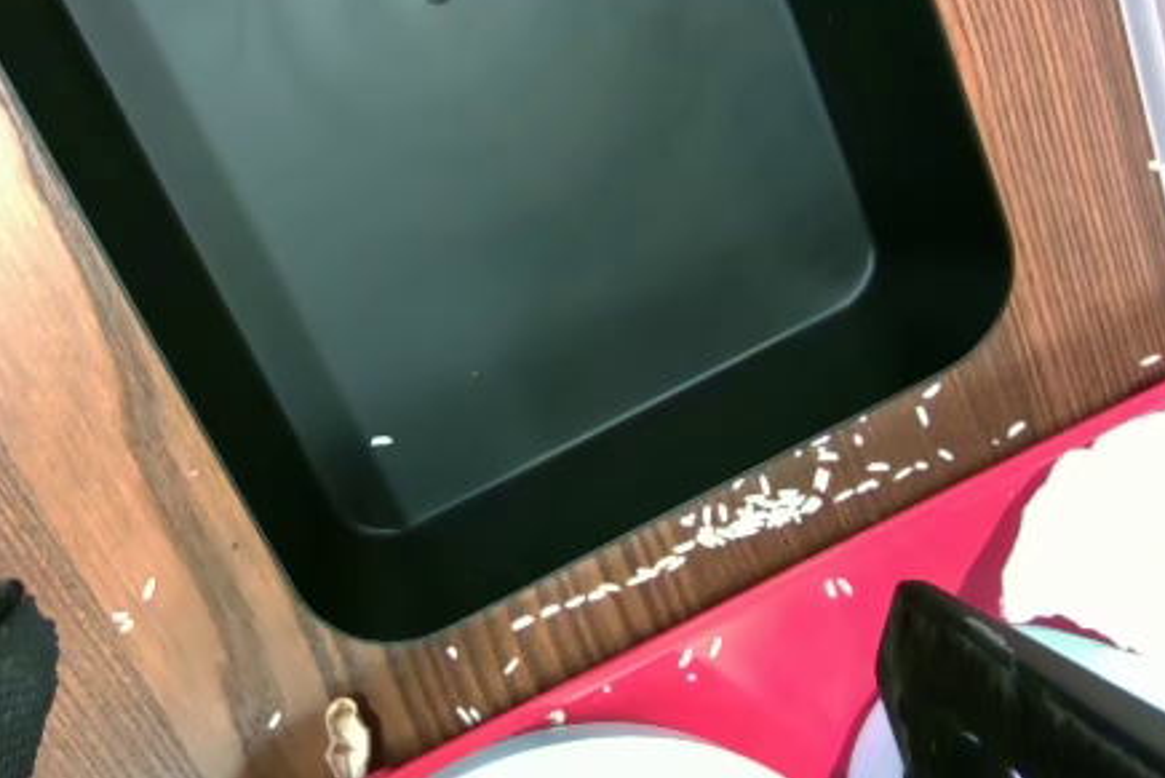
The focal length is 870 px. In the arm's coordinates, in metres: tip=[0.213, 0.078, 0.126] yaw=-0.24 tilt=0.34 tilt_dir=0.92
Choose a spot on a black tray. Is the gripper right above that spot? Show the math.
Black tray: pixel (498, 105)
Going straight down, the gripper lands at: (389, 375)
Error right in the image ≈ 0.028 m
Error up in the image ≈ 0.070 m
Image right, in the arm's axes = (cos(yaw), sin(yaw)) = (cos(-0.24), sin(-0.24)) = (0.971, -0.238)
Image up, in the arm's axes = (-sin(yaw), cos(yaw)) = (0.238, 0.971)
Move = error right · image right + error up · image up = 0.028 · (0.971, -0.238) + 0.070 · (0.238, 0.971) = (0.044, 0.061) m
Goal = tip + move = (0.213, 0.078) + (0.044, 0.061) = (0.257, 0.139) m
Distance to move = √(0.044² + 0.061²) = 0.075 m
Lined up (within 0.02 m)? 0.075 ≥ 0.02, so no
